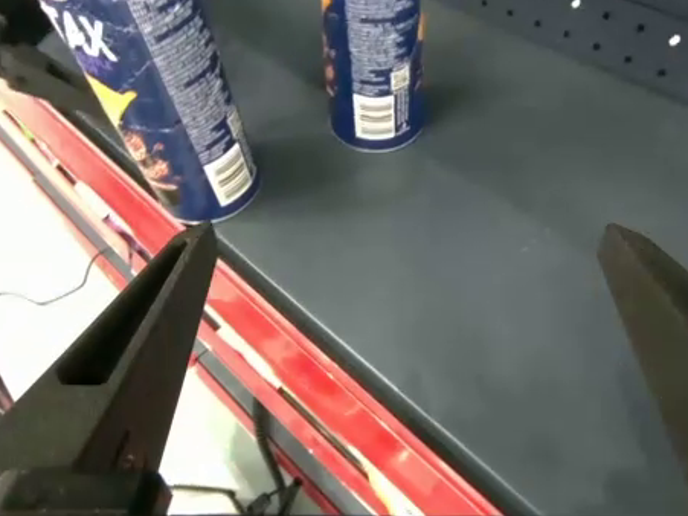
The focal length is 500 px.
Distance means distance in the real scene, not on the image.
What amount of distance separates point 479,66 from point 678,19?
127 millimetres

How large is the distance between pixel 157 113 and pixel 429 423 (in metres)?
0.186

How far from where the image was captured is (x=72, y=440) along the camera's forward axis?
6.8 cm

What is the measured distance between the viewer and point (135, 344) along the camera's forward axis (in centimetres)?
8.3

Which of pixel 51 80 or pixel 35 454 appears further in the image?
pixel 51 80

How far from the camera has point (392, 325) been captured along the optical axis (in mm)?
253

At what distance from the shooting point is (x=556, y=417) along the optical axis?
220 mm

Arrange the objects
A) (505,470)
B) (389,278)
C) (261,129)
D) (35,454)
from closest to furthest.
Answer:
(35,454) → (505,470) → (389,278) → (261,129)

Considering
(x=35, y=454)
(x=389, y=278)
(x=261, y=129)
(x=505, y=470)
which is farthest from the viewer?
(x=261, y=129)

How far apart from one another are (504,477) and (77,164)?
36.2 centimetres

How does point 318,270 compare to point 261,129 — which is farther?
point 261,129

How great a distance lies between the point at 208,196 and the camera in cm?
28.1

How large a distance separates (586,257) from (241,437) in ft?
3.357

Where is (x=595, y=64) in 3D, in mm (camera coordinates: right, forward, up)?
(186, 360, 142)

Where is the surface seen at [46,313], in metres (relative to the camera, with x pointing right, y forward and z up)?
(-0.798, 1.382, -0.150)

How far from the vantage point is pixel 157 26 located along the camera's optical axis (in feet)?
0.662

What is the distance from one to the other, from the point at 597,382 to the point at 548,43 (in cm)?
26.9

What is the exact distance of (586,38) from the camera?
35.4 centimetres

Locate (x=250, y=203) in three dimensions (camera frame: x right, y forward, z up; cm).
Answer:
(-5.7, 30.9, 3.3)

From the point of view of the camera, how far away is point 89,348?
83 millimetres

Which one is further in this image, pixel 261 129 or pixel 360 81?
pixel 261 129

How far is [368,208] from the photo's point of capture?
0.300 metres

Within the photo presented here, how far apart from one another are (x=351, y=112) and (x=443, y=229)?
8.9 cm
